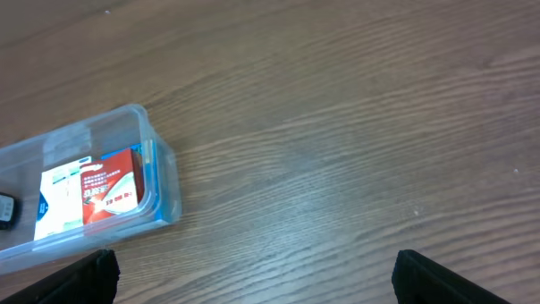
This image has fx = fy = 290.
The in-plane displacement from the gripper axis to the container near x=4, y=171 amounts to 13.0 inches left and 4.0 inches down.
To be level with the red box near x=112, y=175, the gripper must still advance 9.1 inches.
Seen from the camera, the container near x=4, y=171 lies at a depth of 15.1 inches.
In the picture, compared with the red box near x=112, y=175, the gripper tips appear lower.
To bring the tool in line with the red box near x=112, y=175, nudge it left.
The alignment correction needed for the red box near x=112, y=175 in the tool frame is 6.6 inches left and 3.5 inches down.
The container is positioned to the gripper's left.
